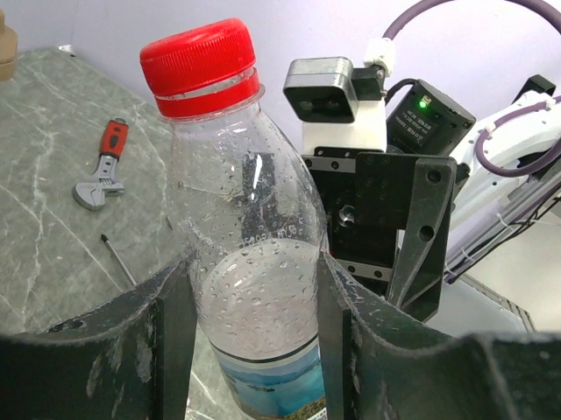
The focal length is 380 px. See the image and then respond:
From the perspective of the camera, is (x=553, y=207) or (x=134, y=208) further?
(x=553, y=207)

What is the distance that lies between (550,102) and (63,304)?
1.963ft

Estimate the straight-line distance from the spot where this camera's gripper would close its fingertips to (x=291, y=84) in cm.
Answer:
13.3

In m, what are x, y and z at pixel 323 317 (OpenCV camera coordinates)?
(0.013, 0.033, 0.116)

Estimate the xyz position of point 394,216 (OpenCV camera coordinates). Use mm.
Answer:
(76, 4, 251)

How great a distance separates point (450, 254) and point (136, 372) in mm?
900

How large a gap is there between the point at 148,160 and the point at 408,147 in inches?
19.36

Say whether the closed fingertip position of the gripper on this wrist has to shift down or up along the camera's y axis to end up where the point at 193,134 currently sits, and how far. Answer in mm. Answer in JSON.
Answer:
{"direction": "up", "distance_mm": 42}

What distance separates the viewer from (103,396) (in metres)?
0.06

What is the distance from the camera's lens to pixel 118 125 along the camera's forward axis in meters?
0.67

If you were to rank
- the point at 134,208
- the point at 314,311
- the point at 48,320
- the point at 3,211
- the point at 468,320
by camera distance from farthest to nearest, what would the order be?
the point at 468,320 > the point at 134,208 > the point at 3,211 > the point at 48,320 > the point at 314,311

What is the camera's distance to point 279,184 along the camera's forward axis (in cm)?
12.6

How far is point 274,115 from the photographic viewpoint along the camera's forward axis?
81.4 cm

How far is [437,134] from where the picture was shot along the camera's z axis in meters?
0.29

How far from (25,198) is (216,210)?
47.4cm

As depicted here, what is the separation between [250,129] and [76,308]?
387 millimetres

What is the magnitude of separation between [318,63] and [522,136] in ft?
0.98

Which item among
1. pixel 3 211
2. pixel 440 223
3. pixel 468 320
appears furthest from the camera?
pixel 468 320

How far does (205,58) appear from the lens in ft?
0.34

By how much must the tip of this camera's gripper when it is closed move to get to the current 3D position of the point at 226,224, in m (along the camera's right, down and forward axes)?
(-0.010, -0.014, -0.026)

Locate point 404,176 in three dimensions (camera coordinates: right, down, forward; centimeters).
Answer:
(7.8, -2.1, 24.0)

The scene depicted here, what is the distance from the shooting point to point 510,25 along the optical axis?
641 millimetres

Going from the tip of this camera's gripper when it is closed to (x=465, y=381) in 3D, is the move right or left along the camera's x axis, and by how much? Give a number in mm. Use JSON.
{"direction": "right", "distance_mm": 26}

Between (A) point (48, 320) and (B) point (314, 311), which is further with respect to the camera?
(A) point (48, 320)

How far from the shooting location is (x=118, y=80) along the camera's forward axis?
84.8 centimetres

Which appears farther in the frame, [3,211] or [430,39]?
[430,39]

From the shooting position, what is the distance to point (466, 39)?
66.6cm
